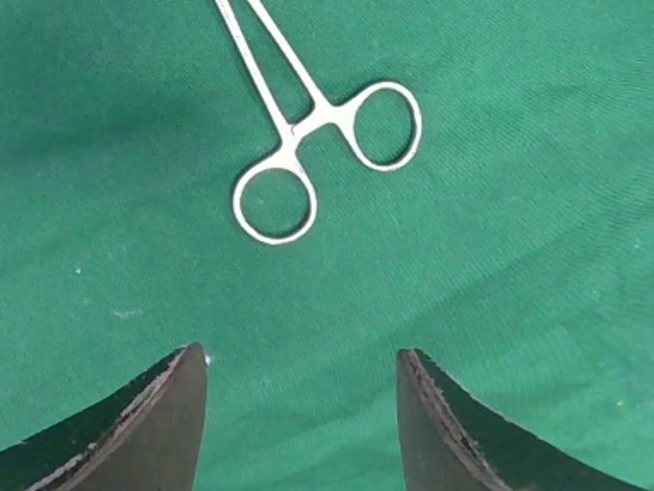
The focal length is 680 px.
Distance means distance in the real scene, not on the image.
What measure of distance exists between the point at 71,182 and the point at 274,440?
129 mm

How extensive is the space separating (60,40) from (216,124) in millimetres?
49

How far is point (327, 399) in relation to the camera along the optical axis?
26.7 cm

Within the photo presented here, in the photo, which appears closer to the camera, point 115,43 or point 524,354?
point 115,43

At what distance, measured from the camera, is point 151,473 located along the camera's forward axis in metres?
0.10

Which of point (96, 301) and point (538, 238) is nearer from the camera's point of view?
point (96, 301)

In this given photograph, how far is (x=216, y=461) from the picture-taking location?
261 mm

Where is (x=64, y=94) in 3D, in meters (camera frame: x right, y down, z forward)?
(-0.074, -0.042, 0.192)

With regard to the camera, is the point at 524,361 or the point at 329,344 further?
the point at 524,361

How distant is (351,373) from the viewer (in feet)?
0.87

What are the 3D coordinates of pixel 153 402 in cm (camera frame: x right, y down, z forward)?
(-2.7, 2.5, 10.5)

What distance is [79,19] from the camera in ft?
0.61

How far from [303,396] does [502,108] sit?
131mm

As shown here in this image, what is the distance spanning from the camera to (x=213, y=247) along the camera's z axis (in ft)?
0.74

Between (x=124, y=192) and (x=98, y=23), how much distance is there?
1.95 inches

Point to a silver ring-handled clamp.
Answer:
(297, 122)

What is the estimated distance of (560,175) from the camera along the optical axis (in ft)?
0.86

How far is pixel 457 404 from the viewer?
0.10 metres
